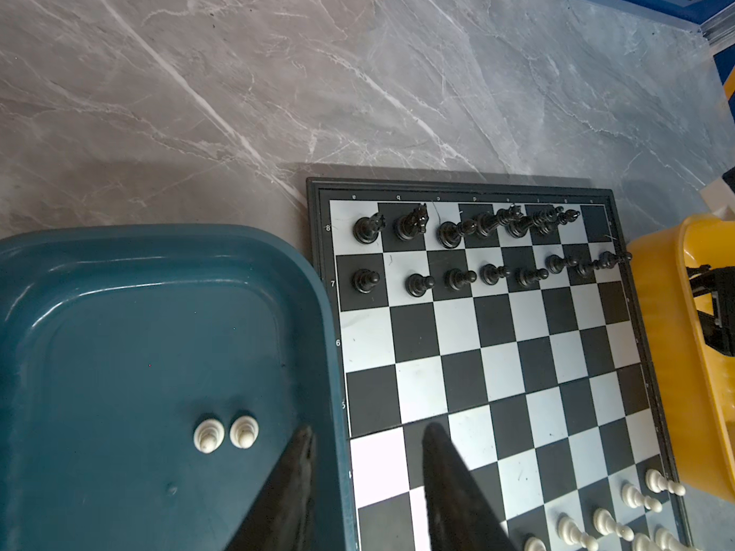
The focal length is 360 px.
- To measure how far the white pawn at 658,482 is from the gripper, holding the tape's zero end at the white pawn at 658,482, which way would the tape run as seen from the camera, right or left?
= left
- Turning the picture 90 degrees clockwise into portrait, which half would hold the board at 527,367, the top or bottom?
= bottom
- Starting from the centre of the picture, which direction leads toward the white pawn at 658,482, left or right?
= right
